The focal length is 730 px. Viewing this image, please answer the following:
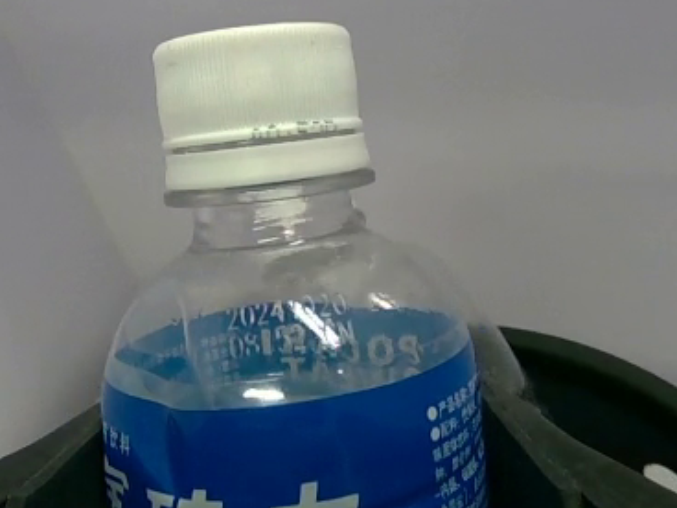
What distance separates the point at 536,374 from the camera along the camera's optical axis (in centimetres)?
23.1

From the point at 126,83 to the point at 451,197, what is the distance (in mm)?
259

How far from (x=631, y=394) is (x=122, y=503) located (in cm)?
15.3

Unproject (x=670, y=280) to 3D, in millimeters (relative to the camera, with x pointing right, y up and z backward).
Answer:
(209, -17, -455)

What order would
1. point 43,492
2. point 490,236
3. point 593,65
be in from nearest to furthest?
point 43,492 → point 593,65 → point 490,236

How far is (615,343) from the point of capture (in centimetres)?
50.2

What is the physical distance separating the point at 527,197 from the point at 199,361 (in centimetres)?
39.5

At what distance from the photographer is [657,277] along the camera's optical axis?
1.502 ft

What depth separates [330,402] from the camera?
9.3 centimetres

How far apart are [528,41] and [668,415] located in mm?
265

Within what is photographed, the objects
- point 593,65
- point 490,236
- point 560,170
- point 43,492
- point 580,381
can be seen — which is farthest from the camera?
point 490,236

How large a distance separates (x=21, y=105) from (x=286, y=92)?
0.57 m

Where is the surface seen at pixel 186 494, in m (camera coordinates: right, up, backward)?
(-0.020, -0.032, -0.094)

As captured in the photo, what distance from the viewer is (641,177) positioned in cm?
42.4

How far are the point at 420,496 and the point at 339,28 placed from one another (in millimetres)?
69

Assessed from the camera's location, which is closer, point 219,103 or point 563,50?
point 219,103

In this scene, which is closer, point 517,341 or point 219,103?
point 219,103

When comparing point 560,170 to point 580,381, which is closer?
point 580,381

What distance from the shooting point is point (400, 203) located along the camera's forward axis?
0.51m

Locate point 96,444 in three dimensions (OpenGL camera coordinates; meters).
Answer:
(-0.037, -0.029, -0.109)

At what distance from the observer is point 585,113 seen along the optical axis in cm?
41.6

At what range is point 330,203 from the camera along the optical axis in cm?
11.0

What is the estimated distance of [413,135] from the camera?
1.556 ft
